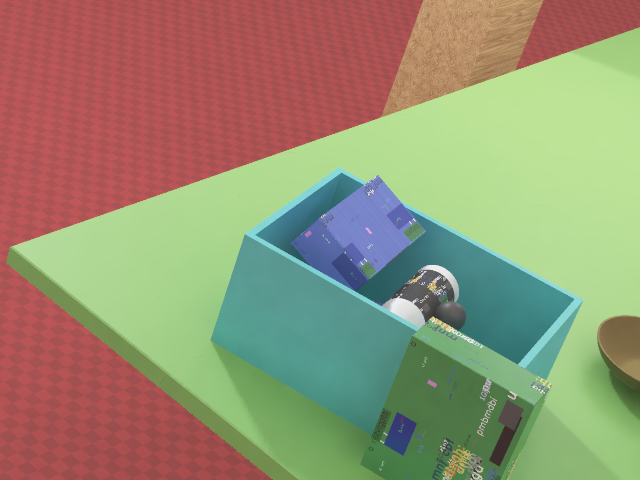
direct distance the box at (359, 235)–the ball at (451, 314) (metres):
0.15
range to the point at (323, 383) (metres):
2.09
the box at (359, 235) z-depth (metres):
2.12
depth at the ball at (451, 314) (metres):
2.10
